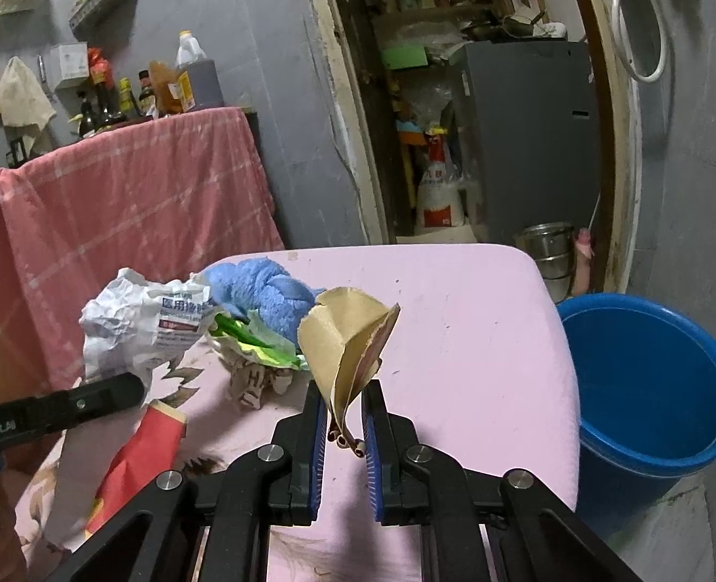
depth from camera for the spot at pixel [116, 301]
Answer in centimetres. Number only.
13.9
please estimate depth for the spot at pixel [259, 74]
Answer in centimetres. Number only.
66.6
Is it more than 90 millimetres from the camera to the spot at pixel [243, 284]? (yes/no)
Yes
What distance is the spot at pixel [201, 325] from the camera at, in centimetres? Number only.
16.2
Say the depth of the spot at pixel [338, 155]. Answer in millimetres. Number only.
759
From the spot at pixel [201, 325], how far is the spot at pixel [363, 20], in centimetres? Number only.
169.8
